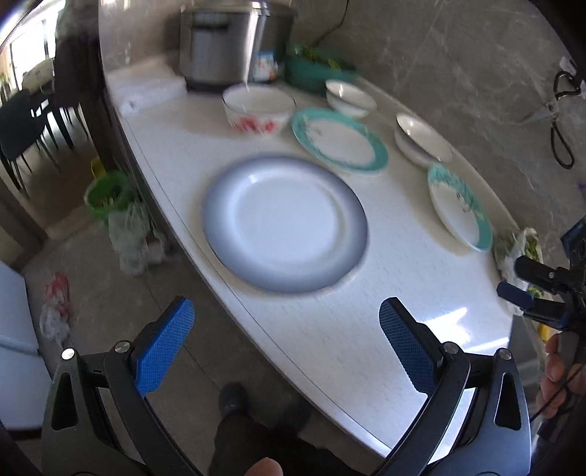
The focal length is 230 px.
The spot at (x=367, y=410) lies at roughly 6.4 in from the camera.
The spot at (x=136, y=267) lies at roughly 34.2 in from the camera.
Comparing how far the spot at (x=369, y=72) and the spot at (x=465, y=118) are from the camera, the nearer is the spot at (x=465, y=118).
The actual distance between the spot at (x=286, y=43) and the spot at (x=367, y=410) is close to 23.9 in.
From the lens, the spot at (x=286, y=43) is about 13.5 in away.
The spot at (x=225, y=298) has a depth from the camera of 8.1 in.
The distance from the spot at (x=369, y=72) to the spot at (x=136, y=267) is 46.6 in.
